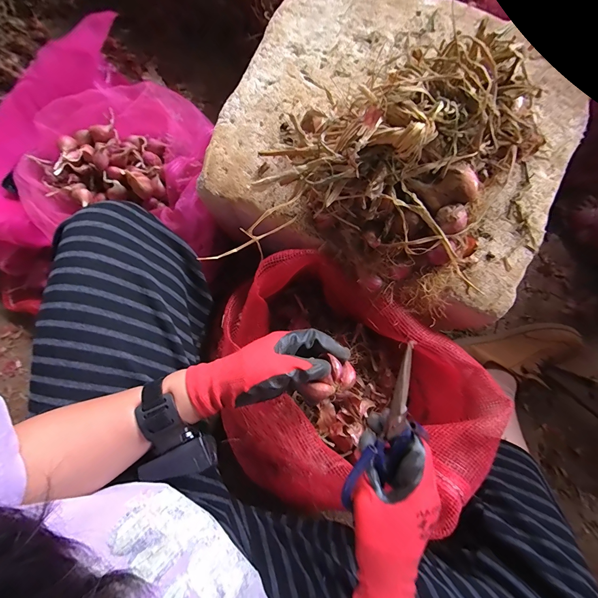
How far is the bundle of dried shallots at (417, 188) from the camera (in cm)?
33.6
